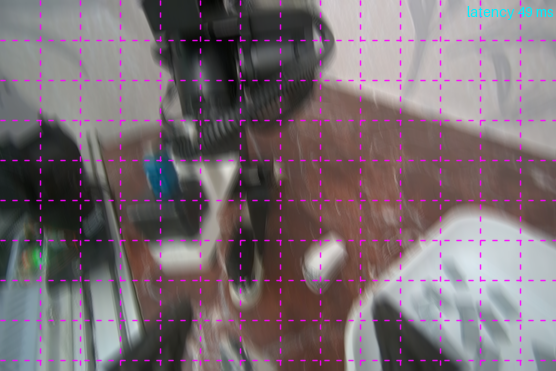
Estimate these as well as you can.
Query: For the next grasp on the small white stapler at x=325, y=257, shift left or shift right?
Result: right
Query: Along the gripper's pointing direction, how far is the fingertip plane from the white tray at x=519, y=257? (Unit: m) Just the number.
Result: 0.106
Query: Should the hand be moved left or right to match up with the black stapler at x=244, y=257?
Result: left
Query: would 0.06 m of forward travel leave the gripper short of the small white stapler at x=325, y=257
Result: yep
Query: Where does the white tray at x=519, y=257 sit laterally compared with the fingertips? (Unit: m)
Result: 0.263 right
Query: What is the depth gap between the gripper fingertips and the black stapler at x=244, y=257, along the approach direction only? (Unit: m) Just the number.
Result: 0.103
